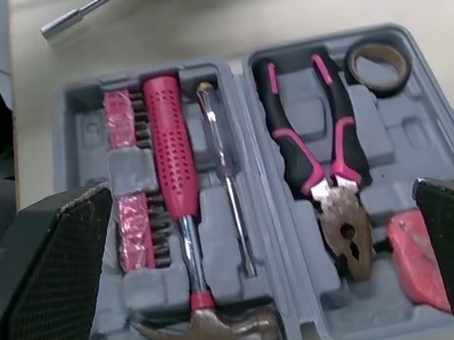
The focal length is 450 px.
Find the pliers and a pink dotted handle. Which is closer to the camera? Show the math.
Pliers: at (344, 218), depth: about 24.7 cm
Pink dotted handle: at (162, 96), depth: about 29.0 cm
Compare the depths: 24.7 < 29.0
Closer to the camera: pliers
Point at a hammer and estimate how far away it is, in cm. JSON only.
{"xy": [213, 338], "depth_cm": 22.4}
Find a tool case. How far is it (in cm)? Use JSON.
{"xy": [412, 135], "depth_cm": 27.6}
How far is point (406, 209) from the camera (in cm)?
24.9
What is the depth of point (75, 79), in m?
0.317
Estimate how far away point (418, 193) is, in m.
0.103
